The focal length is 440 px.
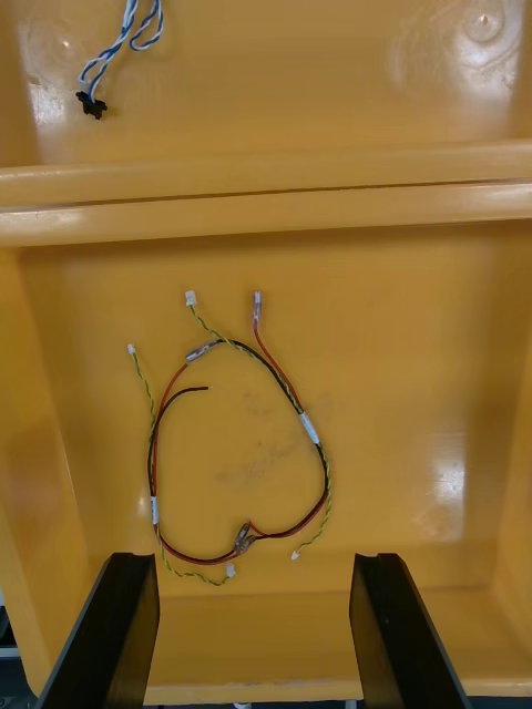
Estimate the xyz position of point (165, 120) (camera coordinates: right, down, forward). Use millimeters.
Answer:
(-47, -122, 227)

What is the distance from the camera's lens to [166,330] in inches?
10.38

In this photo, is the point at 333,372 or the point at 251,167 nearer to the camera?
the point at 251,167

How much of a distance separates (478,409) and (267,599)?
20.7cm

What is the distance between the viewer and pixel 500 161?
0.175 m

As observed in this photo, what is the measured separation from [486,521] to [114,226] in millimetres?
311

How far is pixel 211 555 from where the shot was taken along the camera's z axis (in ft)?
1.047

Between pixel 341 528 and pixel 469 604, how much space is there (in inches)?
4.47

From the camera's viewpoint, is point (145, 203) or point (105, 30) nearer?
point (145, 203)

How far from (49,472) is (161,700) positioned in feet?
0.538

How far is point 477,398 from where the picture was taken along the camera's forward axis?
0.916 feet

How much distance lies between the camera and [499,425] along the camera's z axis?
286 millimetres

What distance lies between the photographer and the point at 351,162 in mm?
176

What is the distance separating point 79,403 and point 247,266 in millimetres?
139

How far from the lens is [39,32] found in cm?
21.4

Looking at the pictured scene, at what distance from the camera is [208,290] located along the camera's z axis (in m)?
0.256

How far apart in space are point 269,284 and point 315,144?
7.8cm

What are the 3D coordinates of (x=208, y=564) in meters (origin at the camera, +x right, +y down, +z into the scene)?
(-0.035, 0.155, 0.321)

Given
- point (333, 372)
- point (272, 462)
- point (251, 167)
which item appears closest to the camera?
point (251, 167)

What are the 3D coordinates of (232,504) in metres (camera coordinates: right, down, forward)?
(-0.017, 0.105, 0.305)

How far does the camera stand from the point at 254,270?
0.827ft

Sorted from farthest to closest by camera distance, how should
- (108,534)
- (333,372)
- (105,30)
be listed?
1. (108,534)
2. (333,372)
3. (105,30)

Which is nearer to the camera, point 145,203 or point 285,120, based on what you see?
point 145,203
